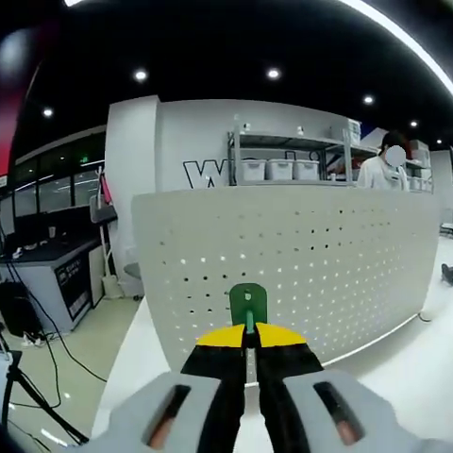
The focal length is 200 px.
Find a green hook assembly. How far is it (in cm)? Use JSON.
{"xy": [248, 304], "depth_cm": 12.6}
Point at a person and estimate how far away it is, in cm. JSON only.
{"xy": [384, 168], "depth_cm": 128.1}
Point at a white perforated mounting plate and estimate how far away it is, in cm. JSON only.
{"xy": [315, 255], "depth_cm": 28.5}
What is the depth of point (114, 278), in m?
2.02
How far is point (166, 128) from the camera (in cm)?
235.3
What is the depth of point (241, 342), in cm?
8.6
